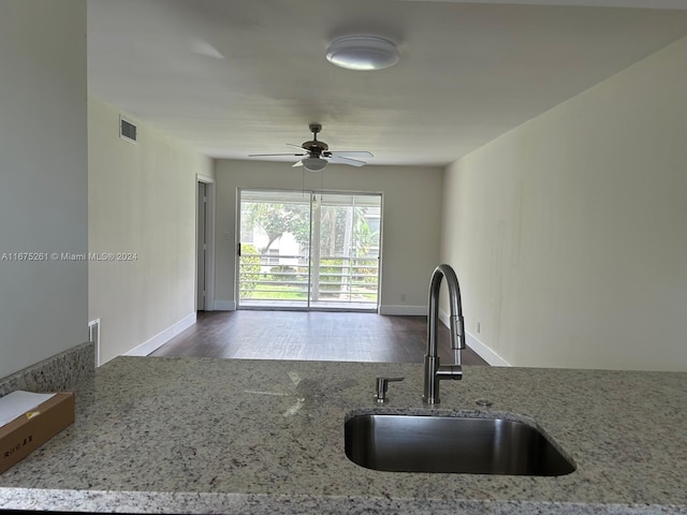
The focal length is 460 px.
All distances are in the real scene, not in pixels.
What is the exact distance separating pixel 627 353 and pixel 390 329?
4002 millimetres

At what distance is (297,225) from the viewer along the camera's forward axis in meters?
7.43

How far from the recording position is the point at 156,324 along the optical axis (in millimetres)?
5082

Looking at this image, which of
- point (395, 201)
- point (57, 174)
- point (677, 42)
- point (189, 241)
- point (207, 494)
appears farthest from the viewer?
point (395, 201)

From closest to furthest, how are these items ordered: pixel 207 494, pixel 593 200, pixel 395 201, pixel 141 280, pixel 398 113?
pixel 207 494
pixel 593 200
pixel 398 113
pixel 141 280
pixel 395 201

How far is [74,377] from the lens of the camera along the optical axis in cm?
132

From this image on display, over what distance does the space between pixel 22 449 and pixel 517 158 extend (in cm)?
421

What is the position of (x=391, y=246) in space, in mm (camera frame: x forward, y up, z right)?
(7406, 182, 773)

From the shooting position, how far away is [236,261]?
7.29 meters

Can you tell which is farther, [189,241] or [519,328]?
[189,241]

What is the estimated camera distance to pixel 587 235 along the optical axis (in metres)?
2.96

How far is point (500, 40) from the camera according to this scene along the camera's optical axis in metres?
2.24

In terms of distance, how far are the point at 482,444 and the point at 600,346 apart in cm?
196

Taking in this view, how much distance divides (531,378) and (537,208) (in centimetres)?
262

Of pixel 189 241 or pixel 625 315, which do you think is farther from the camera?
pixel 189 241

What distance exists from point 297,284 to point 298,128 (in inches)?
140

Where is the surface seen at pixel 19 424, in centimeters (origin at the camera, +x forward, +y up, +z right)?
(88, -32, -62)

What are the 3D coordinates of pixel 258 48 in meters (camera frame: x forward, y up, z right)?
(2.44, 1.11, -0.46)

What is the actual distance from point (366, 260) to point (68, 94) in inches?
252

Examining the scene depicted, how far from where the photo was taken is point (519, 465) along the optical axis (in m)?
1.16

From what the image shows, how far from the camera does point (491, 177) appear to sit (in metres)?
4.95

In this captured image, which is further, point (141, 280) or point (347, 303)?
point (347, 303)

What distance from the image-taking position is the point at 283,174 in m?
7.22
